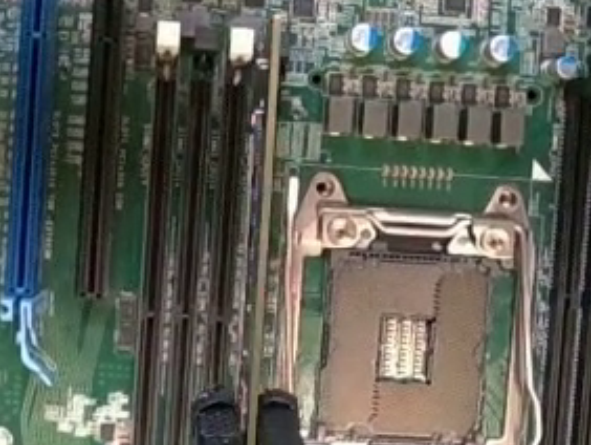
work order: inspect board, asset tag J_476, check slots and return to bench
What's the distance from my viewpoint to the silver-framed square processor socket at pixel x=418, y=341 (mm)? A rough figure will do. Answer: 259 mm.
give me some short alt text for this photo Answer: a green circuit board with long slots and an open metal-framed socket, seen from above.
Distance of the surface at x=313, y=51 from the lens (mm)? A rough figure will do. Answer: 250 mm.
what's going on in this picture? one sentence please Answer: a close-up of a green computer motherboard with an empty cpu socket in a metal frame, a row of long dark slots to its left, and two black gripper tips at the bottom edge.
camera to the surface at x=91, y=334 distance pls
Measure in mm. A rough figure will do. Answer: 244 mm.
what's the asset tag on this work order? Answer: J_476
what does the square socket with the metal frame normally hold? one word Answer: processor
